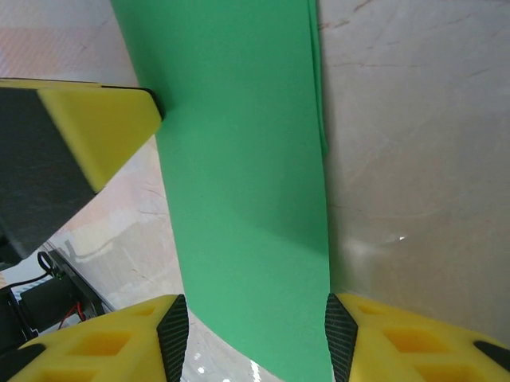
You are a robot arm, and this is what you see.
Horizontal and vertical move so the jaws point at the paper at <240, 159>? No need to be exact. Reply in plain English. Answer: To center the paper at <240, 159> on the tool axis, the gripper moves 0.01 metres to the left and 0.03 metres up.
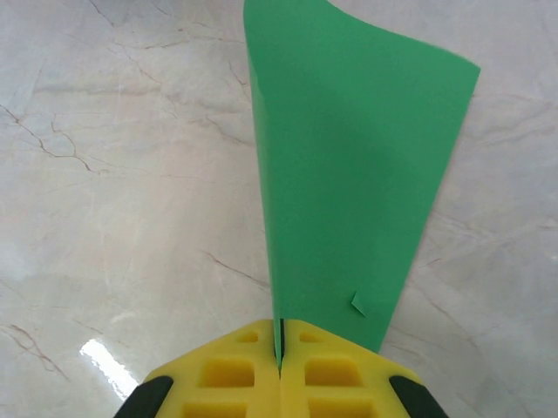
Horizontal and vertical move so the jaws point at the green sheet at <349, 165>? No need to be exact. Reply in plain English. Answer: To center the green sheet at <349, 165> on the tool axis, the gripper moves 0.03 metres to the right and 0.03 metres up.
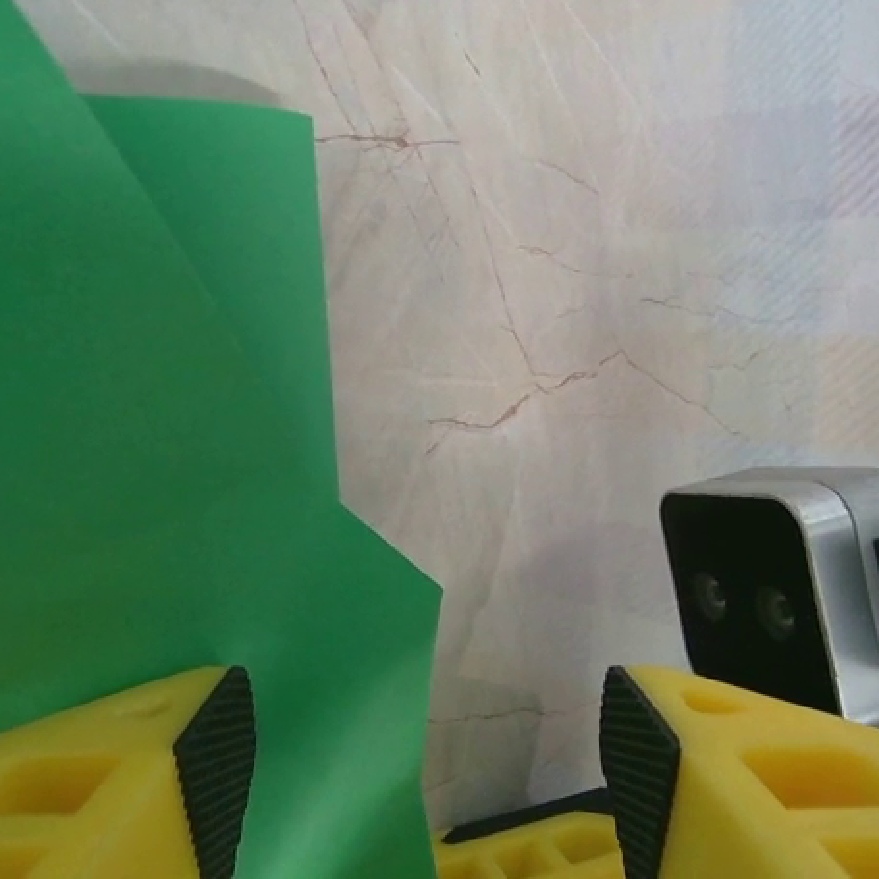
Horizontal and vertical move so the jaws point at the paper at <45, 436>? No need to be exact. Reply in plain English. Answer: To center the paper at <45, 436> on the tool axis, the gripper moves 0.04 metres to the left and 0.04 metres up.
